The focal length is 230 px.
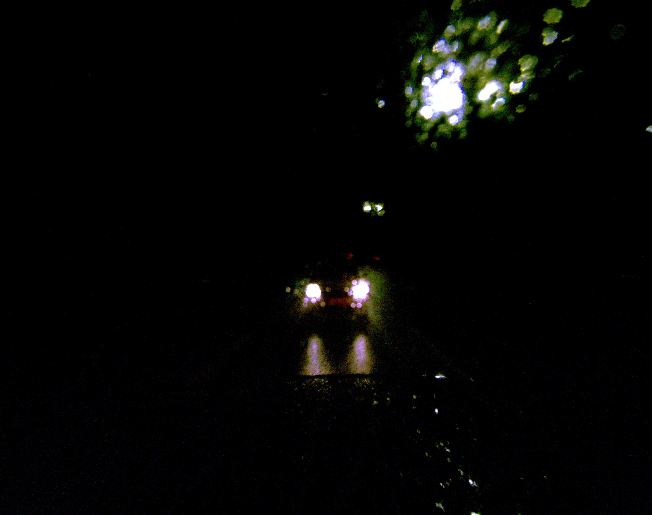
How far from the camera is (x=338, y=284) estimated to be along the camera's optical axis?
17.5 feet

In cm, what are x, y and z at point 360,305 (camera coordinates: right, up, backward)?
(79, -107, -545)

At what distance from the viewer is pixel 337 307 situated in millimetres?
5368

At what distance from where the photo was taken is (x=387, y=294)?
9.43 m

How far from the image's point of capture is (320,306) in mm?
5584

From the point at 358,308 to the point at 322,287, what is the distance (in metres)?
1.11

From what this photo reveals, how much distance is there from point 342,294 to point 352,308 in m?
0.39

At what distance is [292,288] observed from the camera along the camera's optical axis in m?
12.4

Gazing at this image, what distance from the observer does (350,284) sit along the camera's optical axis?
5994 mm

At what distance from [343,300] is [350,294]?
13.2 inches

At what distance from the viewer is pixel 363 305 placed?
5.42m

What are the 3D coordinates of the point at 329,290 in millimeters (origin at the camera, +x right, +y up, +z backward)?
(60, -712, -5450)

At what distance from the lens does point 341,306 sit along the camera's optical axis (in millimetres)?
5366

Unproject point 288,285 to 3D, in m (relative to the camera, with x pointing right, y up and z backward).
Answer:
(-2.24, -1.48, -13.22)

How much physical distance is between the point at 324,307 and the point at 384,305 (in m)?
2.97

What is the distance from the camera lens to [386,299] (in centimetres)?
843
